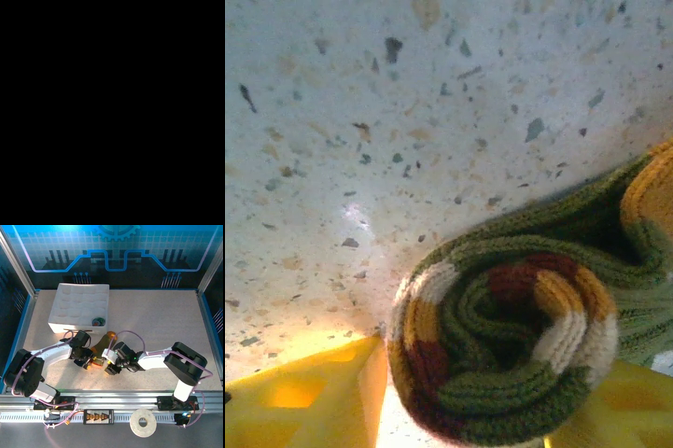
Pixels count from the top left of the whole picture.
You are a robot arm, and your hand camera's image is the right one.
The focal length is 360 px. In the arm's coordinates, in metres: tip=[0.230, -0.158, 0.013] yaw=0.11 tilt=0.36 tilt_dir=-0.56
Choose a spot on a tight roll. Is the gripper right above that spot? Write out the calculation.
Tight roll: at (506, 347)
Where the gripper would land: (452, 335)
Offset right in the image ≈ 0.007 m
Offset up in the image ≈ 0.018 m (as if seen from straight overhead; perspective puts the point's pixel below the landing spot)
Image right, in the arm's axes = (cos(yaw), sin(yaw)) = (cos(0.11), sin(0.11)) = (0.994, 0.110)
Image up, in the arm's axes = (-sin(yaw), cos(yaw)) = (-0.110, 0.994)
Move = offset right × image right + offset up × image up = 0.007 × (0.994, 0.110) + 0.018 × (-0.110, 0.994) = (0.005, 0.019) m
Goal = tip + move = (0.230, -0.158) + (0.005, 0.019) = (0.235, -0.139) m
Distance to move = √(0.005² + 0.019²) = 0.01965 m
Lined up (within 0.02 m)? 0.01965 < 0.02, so yes
